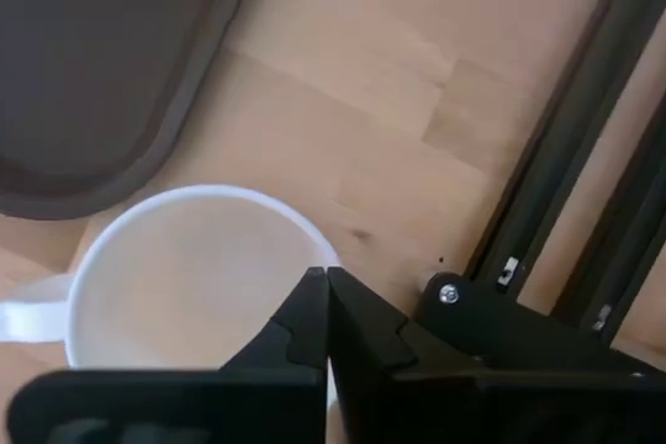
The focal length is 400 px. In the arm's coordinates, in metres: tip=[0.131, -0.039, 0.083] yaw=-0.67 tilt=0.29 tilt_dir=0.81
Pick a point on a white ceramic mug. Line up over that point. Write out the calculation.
White ceramic mug: at (227, 279)
Going straight down, the gripper lands at: (297, 243)
Gap right in the picture ≈ -0.035 m
Gap up in the picture ≈ -0.016 m
Picture right, in the arm's axes = (cos(yaw), sin(yaw)) = (cos(-0.67), sin(-0.67)) = (0.784, -0.621)
Picture up, in the arm's axes = (-sin(yaw), cos(yaw)) = (0.621, 0.784)
Move = gap right × picture right + gap up × picture up = -0.035 × (0.784, -0.621) + (-0.016) × (0.621, 0.784) = (-0.037, 0.009) m
Target = tip + move = (0.131, -0.039) + (-0.037, 0.009) = (0.094, -0.030) m
Distance to move = √((-0.037)² + 0.009²) = 0.038 m
Lined up already (within 0.02 m)? 0.038 ≥ 0.02, so no
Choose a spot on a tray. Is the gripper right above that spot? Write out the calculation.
Tray: at (41, 88)
Going straight down, the gripper lands at: (297, 243)
Gap right in the picture ≈ -0.126 m
Gap up in the picture ≈ 0.077 m
Picture right, in the arm's axes = (cos(yaw), sin(yaw)) = (cos(-0.67), sin(-0.67)) = (0.784, -0.621)
Picture up, in the arm's axes = (-sin(yaw), cos(yaw)) = (0.621, 0.784)
Move = gap right × picture right + gap up × picture up = -0.126 × (0.784, -0.621) + 0.077 × (0.621, 0.784) = (-0.051, 0.139) m
Target = tip + move = (0.131, -0.039) + (-0.051, 0.139) = (0.080, 0.100) m
Distance to move = √((-0.051)² + 0.139²) = 0.148 m
Lined up (within 0.02 m)? 0.148 ≥ 0.02, so no
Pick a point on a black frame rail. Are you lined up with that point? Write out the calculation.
Black frame rail: at (501, 260)
Going straight down, the gripper lands at: (297, 243)
Gap right in the picture ≈ 0.102 m
Gap up in the picture ≈ -0.008 m
Picture right, in the arm's axes = (cos(yaw), sin(yaw)) = (cos(-0.67), sin(-0.67)) = (0.784, -0.621)
Picture up, in the arm's axes = (-sin(yaw), cos(yaw)) = (0.621, 0.784)
Move = gap right × picture right + gap up × picture up = 0.102 × (0.784, -0.621) + (-0.008) × (0.621, 0.784) = (0.075, -0.070) m
Target = tip + move = (0.131, -0.039) + (0.075, -0.070) = (0.206, -0.109) m
Distance to move = √(0.075² + (-0.070)²) = 0.103 m
Lined up (within 0.02 m)? 0.103 ≥ 0.02, so no
